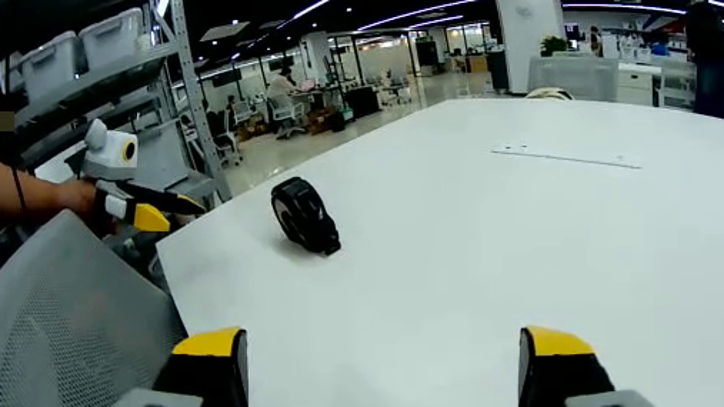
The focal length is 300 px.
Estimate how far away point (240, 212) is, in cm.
54.4
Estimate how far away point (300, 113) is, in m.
4.951
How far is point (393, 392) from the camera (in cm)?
17.9
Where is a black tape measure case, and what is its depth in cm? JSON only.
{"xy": [304, 222], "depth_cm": 35.2}
